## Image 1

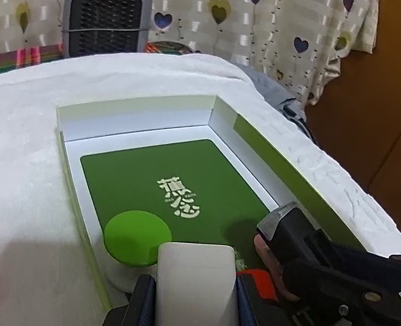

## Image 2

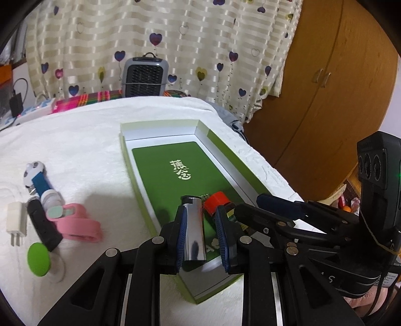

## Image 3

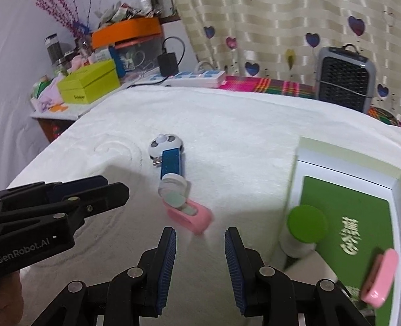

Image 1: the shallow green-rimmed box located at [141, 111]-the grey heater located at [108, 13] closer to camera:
shallow green-rimmed box
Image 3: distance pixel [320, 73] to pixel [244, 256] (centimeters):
36.2
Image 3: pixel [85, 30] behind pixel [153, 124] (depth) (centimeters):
40.3
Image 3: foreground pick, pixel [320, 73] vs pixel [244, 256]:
pixel [244, 256]
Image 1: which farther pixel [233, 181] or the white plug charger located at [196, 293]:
pixel [233, 181]
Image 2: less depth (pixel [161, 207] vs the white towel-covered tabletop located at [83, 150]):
pixel [161, 207]
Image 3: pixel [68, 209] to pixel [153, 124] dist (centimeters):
25.3
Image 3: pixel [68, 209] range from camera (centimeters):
9.9
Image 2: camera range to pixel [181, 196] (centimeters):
18.5
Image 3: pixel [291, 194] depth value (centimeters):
18.5
